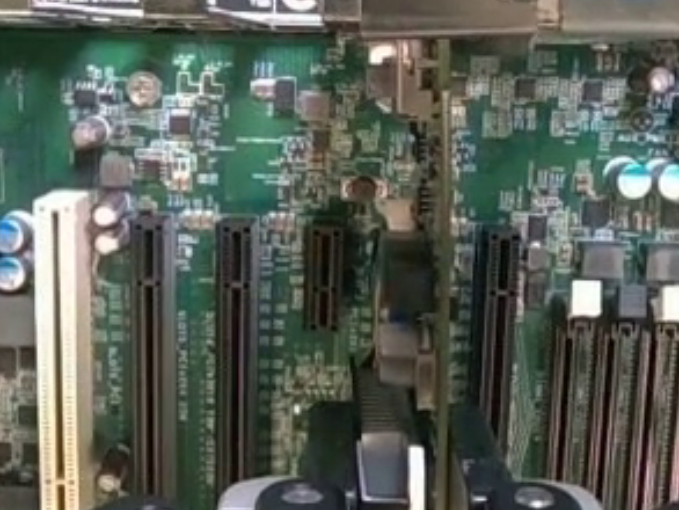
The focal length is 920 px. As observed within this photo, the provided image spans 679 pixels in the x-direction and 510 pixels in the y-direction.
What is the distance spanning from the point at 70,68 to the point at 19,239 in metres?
0.042

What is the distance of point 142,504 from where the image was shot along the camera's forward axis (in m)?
0.108

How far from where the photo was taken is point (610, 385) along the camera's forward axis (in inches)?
8.82

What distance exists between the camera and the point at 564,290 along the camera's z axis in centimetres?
22.2

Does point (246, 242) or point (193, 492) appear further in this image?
point (193, 492)

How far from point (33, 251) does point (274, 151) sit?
2.44 inches

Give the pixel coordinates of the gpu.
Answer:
(399, 379)

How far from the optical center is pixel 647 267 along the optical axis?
217 mm

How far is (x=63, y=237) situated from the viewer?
0.206 metres

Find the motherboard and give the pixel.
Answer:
(276, 147)

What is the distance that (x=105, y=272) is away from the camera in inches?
8.62

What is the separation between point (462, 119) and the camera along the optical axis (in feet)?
0.700

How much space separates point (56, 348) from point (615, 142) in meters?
0.139

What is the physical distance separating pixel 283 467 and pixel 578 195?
0.098 meters

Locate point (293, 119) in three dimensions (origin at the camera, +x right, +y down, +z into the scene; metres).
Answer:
(-0.011, -0.032, 0.213)

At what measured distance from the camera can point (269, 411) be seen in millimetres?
228

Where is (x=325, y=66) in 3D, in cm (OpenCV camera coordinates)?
(-0.3, -4.4, 21.0)
